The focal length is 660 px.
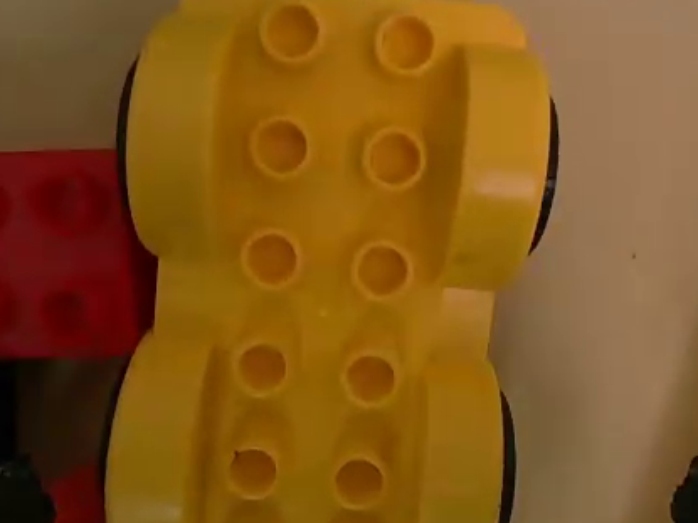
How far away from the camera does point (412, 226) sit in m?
0.09

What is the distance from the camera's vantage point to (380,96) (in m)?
0.09

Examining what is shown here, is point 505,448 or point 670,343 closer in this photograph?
point 505,448

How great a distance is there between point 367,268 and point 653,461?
6.8 centimetres

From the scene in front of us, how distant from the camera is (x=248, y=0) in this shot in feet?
0.31

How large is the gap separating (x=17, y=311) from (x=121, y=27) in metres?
0.05

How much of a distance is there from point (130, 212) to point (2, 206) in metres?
0.02

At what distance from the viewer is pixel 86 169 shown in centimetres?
9.8

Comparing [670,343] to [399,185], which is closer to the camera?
[399,185]

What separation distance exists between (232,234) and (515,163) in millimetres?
40

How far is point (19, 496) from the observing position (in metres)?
0.09

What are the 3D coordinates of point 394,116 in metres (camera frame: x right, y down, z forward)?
(0.006, -0.020, 0.092)

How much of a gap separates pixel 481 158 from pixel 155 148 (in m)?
0.04

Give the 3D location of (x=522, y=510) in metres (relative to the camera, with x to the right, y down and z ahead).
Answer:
(0.032, 0.046, 0.121)

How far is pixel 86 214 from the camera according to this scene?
0.10 meters

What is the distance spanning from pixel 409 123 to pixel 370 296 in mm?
25

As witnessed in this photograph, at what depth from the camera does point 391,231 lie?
0.09 m

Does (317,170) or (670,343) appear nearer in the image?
(317,170)

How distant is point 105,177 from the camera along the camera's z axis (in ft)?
0.32

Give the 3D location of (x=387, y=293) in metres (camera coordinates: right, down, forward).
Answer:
(0.005, 0.005, 0.094)

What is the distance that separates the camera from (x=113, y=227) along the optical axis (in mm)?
98
